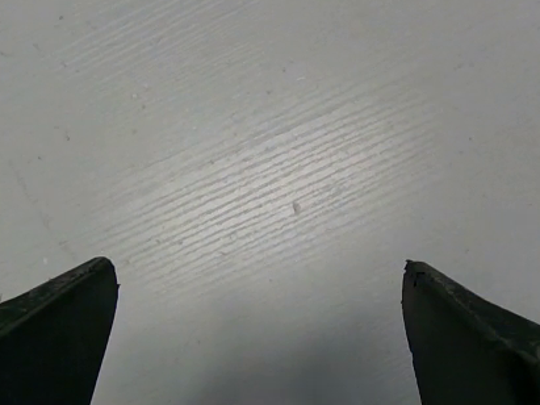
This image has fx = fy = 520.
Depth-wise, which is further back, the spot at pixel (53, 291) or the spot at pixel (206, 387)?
The spot at pixel (206, 387)
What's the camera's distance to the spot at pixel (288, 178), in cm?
26.8 centimeters
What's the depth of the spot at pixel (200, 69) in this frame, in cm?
27.7 centimeters
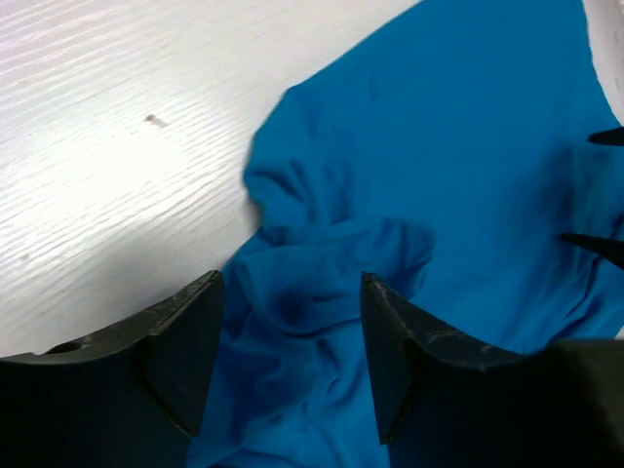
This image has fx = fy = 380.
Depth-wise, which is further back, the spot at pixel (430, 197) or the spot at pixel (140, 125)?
The spot at pixel (430, 197)
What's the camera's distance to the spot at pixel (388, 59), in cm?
25.4 centimeters
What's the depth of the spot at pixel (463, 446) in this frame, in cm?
5.8 centimeters
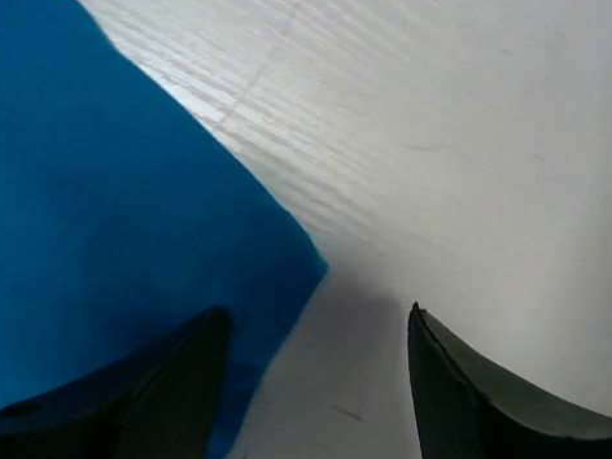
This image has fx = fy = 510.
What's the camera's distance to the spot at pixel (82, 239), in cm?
14.3 centimeters
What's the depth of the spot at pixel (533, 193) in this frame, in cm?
16.4 centimeters
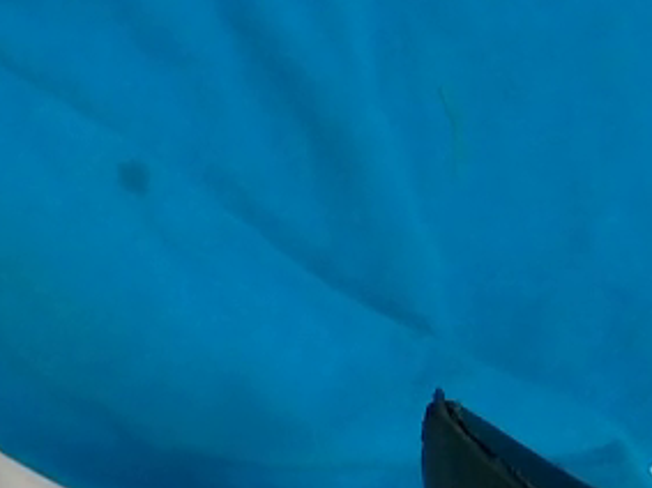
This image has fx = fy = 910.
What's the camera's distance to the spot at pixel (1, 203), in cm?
20.0 centimeters
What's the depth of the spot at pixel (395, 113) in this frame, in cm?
23.6 centimeters
